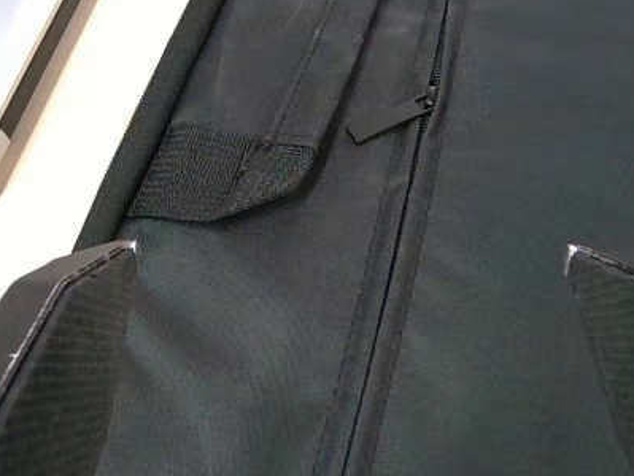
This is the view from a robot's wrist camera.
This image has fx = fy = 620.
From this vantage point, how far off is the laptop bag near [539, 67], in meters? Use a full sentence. The laptop bag near [539, 67] appears at a camera distance of 0.235 m.
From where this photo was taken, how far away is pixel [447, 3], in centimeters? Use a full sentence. In camera coordinates, pixel [447, 3] has a depth of 25.0 cm.
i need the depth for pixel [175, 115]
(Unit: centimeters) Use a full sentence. Pixel [175, 115] has a depth from the camera of 22.0 cm.
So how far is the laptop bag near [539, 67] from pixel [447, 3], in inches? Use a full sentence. A straight line from the laptop bag near [539, 67] to pixel [447, 3] would be 1.8 in long.
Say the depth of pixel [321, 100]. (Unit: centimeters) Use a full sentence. The depth of pixel [321, 100] is 22.4 cm.
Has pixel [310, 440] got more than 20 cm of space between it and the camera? No.
